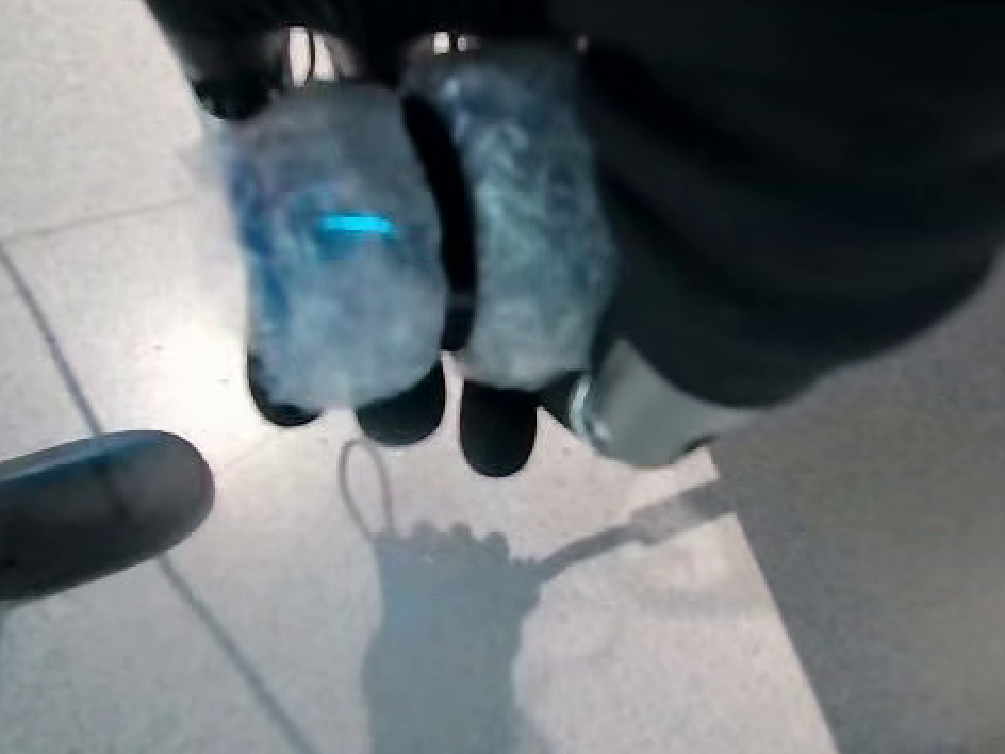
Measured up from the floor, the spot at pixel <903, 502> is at 0mm.
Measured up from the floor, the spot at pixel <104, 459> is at 26mm.
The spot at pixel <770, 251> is 324mm above the floor.
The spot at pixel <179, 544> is 0mm above the floor.
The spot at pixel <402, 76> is 296mm above the floor.
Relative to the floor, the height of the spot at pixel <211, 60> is 292mm.
